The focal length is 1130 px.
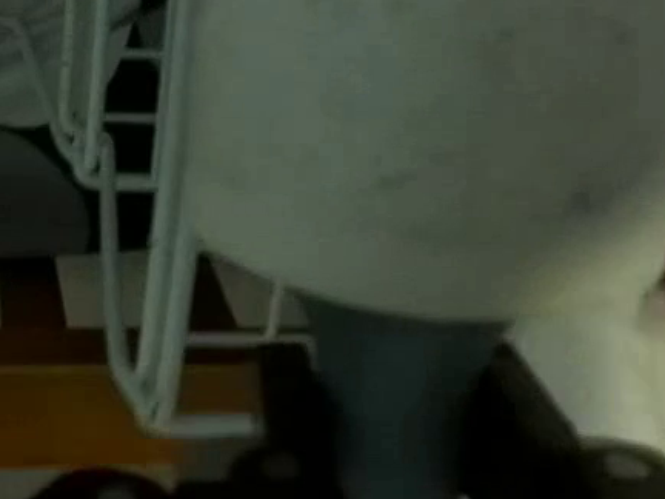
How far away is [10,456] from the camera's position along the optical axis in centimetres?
54.9

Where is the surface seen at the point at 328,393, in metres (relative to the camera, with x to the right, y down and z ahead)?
(-0.001, 0.019, 0.153)

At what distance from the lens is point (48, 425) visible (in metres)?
0.547

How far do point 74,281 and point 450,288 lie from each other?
1.810 feet

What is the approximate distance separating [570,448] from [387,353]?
0.025 meters

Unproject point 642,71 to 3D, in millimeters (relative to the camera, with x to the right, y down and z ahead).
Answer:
(31, -18, 123)

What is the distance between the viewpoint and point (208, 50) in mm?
134

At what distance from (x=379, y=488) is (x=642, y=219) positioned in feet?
0.169

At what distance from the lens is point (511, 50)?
0.117 m

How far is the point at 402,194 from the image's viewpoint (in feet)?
0.405

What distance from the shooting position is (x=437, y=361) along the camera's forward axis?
148mm

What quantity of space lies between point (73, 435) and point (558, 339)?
0.370 meters

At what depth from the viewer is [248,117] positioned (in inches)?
5.10

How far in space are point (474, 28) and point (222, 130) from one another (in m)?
0.033

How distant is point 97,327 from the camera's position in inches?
24.08

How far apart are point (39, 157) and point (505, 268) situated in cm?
49.6

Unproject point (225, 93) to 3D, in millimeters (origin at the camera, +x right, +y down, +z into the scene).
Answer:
(-13, -18, 132)

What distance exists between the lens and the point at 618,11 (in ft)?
0.389
